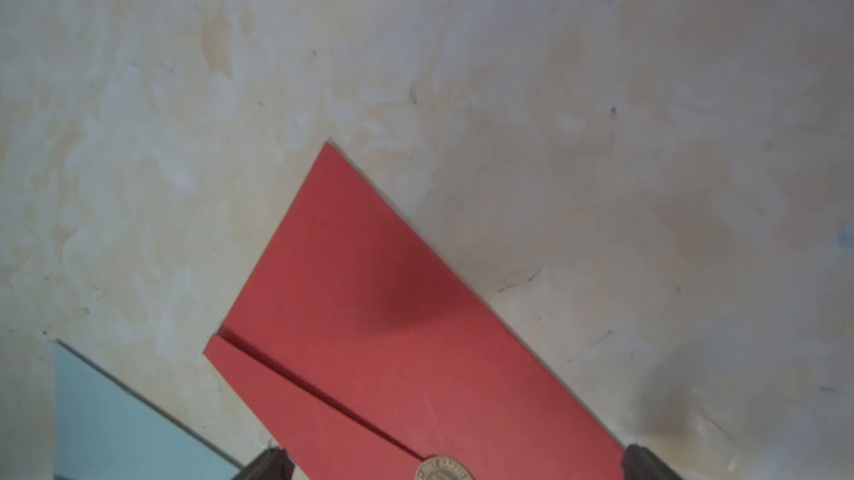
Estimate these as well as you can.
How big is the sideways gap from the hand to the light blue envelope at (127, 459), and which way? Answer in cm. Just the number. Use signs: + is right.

-18.5

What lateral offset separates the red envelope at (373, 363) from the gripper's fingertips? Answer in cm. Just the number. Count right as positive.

-3.2

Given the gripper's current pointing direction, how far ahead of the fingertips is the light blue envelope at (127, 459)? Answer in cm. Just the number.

6.1

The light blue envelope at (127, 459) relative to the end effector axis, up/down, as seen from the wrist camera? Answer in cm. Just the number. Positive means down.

9.0

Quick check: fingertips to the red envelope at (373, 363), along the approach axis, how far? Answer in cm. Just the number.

3.7

